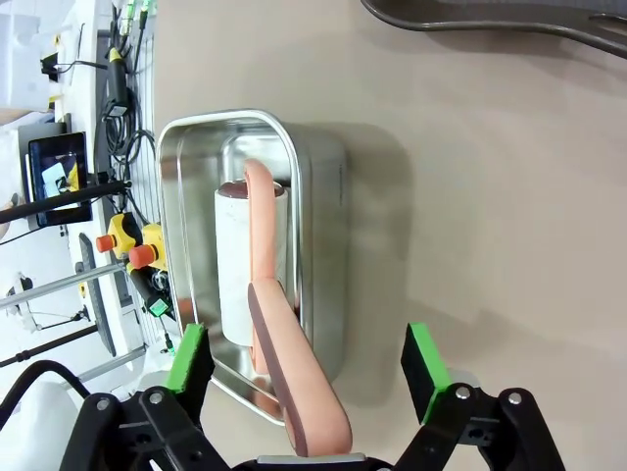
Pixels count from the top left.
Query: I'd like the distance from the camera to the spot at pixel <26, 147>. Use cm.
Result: 71.5 centimeters
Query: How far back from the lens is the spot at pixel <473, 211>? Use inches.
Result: 6.3 inches
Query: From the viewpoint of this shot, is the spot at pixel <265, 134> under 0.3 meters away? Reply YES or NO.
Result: YES
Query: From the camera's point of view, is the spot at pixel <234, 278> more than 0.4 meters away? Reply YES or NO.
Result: NO
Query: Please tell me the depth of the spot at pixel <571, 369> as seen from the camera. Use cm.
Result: 13.9 centimeters
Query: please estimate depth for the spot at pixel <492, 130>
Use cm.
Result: 14.3 centimeters
